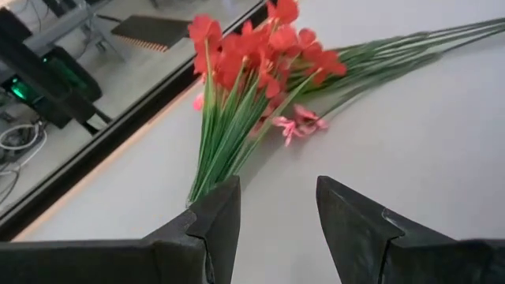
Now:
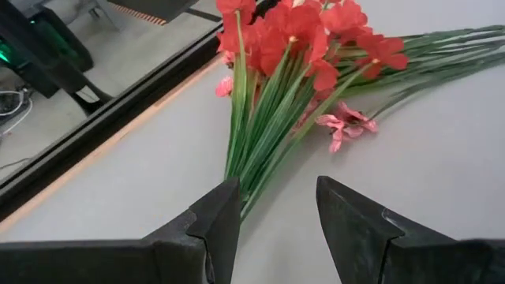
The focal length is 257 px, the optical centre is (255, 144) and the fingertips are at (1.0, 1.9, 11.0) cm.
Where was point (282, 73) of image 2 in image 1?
[243, 87]
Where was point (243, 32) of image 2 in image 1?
[211, 56]
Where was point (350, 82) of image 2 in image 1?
[301, 88]
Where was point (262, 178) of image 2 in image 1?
[227, 175]
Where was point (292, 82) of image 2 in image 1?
[247, 92]
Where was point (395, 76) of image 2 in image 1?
[343, 80]
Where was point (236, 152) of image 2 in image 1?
[205, 154]
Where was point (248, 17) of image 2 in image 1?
[215, 43]
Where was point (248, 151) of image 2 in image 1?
[214, 152]
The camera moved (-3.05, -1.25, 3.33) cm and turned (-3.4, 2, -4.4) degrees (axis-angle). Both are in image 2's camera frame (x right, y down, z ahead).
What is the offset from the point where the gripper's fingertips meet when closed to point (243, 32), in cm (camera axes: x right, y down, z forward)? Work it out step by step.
Same point in image 1: (211, 56)
Lens distortion: small
Without the rotation = (211, 56) rotated by (3.4, -2, 4.4) degrees = (208, 34)
Shift in x = 208 - 243 = -35 px
Pixels from centre = 208 - 255 = -47 px
Depth = (focal length * move right - pixels from centre * move ahead) / shift = (257 * (-3.05) - (-47) * 3.33) / (-35) = (-783.85 - (-156.51)) / (-35) = -627.34 / (-35) = 17.9 cm
Right of the camera = (x - centre x) * depth / focal length = (243 - 255) * 17.9 / 257 = -0.8 cm
Down from the camera = (y - centre y) * depth / focal length = (32 - 144) * 17.9 / 257 = -7.8 cm
Offset = (right, down, depth) - fingertips = (-0.8, -7.8, 17.9) - (1.0, 1.9, 11.0) = (-1.8, -9.7, 6.9) cm
Would the fingertips close on that exact spot? no
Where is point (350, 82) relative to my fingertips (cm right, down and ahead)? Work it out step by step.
Same point in image 1: (301, 88)
Lens distortion: small
Without the rotation = (301, 88) rotated by (3.4, -2, 4.4) degrees = (297, 76)
Shift in x = 297 - 350 = -53 px
Pixels from centre = 297 - 255 = 42 px
Depth = (focal length * move right - pixels from centre * move ahead) / shift = (257 * (-3.05) - 42 * 3.33) / (-53) = (-783.85 - 139.86) / (-53) = -923.71 / (-53) = 17.4 cm
Right of the camera = (x - centre x) * depth / focal length = (350 - 255) * 17.4 / 257 = 6.4 cm
Down from the camera = (y - centre y) * depth / focal length = (82 - 144) * 17.4 / 257 = -4.2 cm
Offset = (right, down, depth) - fingertips = (6.4, -4.2, 17.4) - (1.0, 1.9, 11.0) = (5.4, -6.1, 6.4) cm
Would the fingertips close on that exact spot? no
